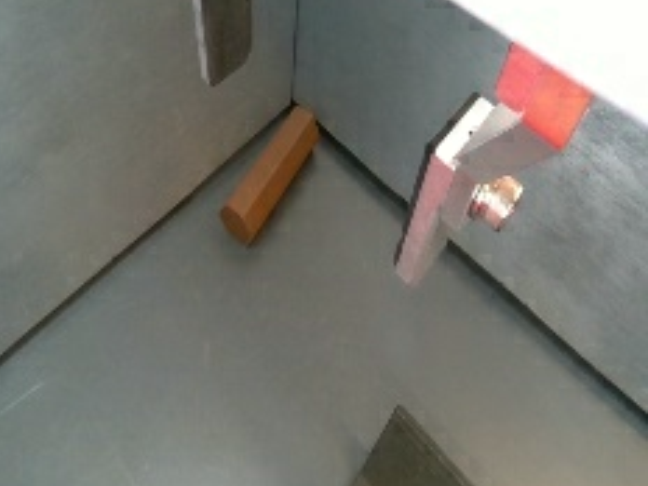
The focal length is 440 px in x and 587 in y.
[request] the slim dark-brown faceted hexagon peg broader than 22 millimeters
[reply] Yes
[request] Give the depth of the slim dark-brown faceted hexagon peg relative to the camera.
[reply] About 342 millimeters
